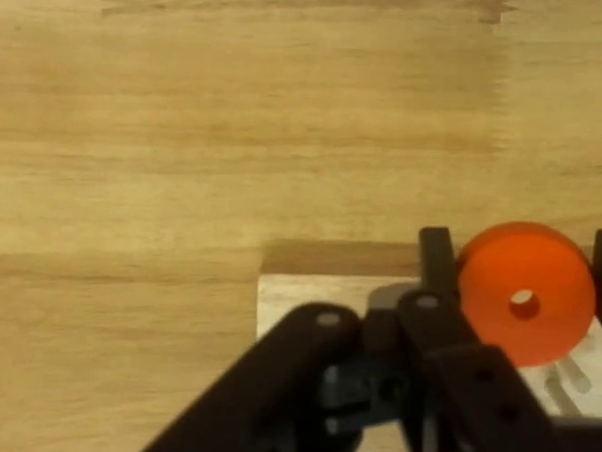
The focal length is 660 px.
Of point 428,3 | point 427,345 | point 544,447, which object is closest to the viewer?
point 544,447

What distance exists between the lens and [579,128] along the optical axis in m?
0.22

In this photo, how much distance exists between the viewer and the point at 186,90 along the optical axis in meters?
0.23

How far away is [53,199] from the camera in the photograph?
9.30 inches

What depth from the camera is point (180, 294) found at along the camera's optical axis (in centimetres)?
24.3

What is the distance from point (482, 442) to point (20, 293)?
200mm

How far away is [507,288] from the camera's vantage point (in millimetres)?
162

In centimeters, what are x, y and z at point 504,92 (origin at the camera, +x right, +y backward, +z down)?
(7.1, -22.2, -4.6)

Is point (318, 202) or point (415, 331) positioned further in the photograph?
point (318, 202)

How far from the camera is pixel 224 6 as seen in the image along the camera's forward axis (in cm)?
21.9

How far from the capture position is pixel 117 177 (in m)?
0.23

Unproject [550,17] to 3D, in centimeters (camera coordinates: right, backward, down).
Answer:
(8.5, -21.6, -7.2)

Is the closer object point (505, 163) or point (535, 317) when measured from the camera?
point (535, 317)

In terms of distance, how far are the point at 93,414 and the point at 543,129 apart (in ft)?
0.62

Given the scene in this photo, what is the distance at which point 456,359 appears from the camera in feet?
0.33

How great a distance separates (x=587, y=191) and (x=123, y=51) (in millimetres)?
167

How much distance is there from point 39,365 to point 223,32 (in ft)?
0.43
